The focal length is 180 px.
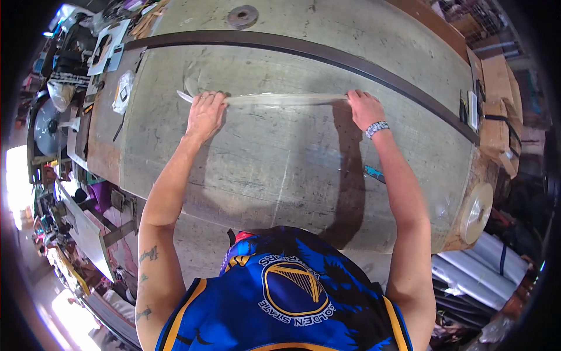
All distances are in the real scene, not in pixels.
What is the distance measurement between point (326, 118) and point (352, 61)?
0.21 m

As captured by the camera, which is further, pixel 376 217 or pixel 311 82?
pixel 376 217

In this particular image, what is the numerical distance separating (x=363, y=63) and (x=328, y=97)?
19.5cm

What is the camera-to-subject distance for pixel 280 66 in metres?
0.45

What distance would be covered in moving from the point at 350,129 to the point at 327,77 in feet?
0.54

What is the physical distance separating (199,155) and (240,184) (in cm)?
15.5

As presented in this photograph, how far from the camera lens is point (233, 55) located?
44.1 cm

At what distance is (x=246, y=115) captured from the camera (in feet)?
1.55

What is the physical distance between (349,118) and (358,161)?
129 mm

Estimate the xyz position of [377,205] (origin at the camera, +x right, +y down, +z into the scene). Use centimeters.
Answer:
(30.6, 10.7, 52.8)

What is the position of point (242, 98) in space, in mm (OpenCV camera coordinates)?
(-115, -208, 460)

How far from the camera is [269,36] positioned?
1.418 feet

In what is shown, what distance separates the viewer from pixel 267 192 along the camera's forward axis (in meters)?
0.51

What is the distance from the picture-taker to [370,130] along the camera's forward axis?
38.1 cm

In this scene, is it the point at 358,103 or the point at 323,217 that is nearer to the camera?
the point at 358,103

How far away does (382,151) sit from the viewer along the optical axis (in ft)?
1.19

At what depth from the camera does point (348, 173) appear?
51.0 cm

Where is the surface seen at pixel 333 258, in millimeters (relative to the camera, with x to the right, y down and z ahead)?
(90, 156, 293)

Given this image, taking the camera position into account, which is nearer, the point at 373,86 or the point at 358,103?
the point at 358,103

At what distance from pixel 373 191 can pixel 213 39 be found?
2.338 feet

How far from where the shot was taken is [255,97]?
0.46 m
